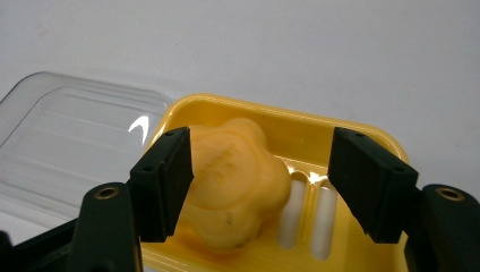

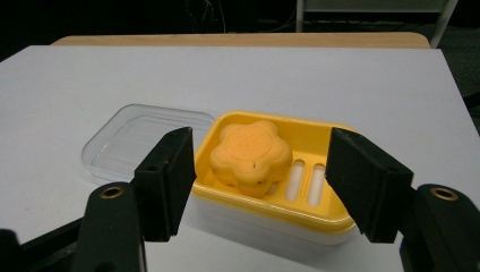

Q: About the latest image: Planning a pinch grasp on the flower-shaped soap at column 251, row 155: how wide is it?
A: 2.4 inches
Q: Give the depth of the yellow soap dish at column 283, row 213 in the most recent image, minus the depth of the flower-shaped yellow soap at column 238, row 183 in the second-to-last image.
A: 2.0 inches
